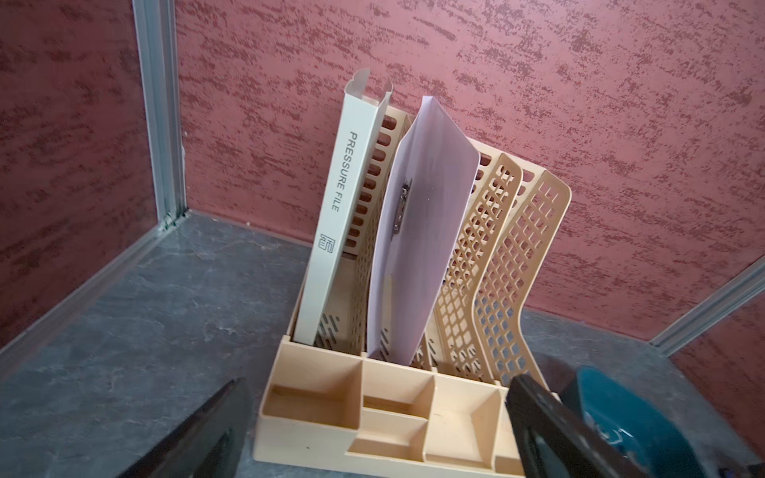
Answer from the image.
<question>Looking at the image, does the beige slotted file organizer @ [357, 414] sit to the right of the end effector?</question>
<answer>no</answer>
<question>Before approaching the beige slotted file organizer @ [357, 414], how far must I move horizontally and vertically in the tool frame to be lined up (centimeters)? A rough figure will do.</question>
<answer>left: 2 centimeters, then down: 15 centimeters</answer>
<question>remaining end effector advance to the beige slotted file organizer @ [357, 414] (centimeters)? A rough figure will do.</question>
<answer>9 centimeters</answer>
